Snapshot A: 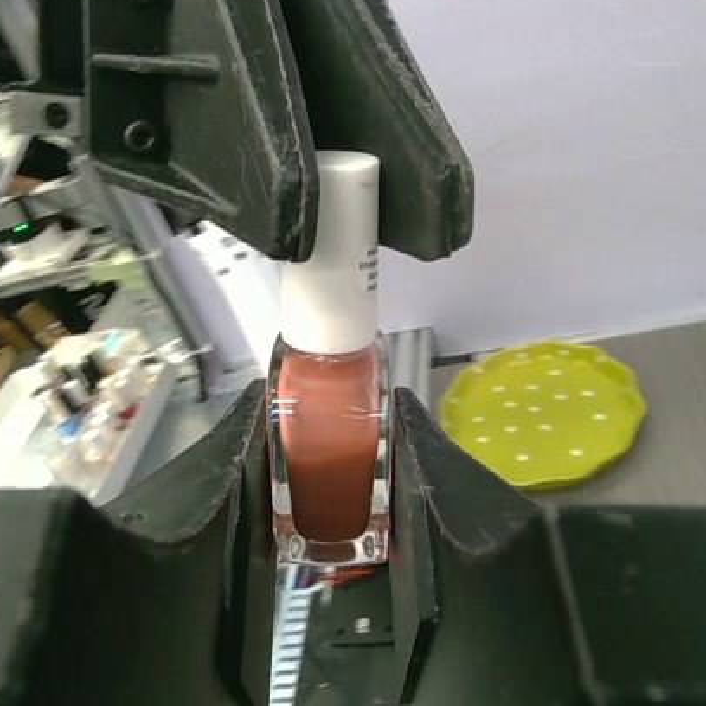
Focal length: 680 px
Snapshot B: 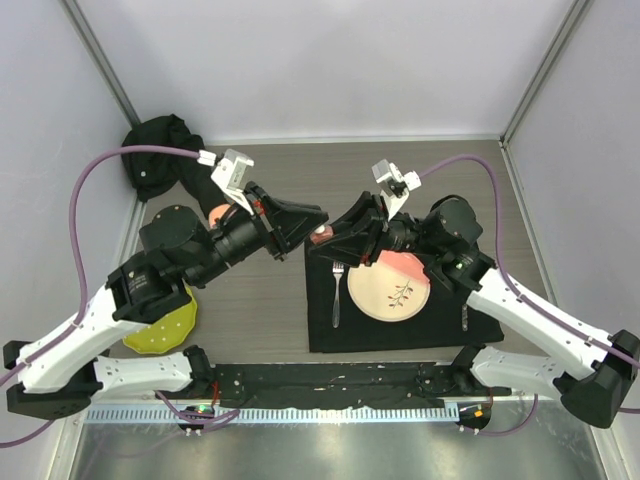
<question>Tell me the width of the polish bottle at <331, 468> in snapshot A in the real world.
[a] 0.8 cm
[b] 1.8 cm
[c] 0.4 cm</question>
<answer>[b]</answer>
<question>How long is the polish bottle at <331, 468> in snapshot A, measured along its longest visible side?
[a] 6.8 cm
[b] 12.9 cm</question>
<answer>[a]</answer>
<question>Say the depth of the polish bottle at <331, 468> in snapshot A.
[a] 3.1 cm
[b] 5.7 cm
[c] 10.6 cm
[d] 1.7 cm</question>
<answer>[c]</answer>
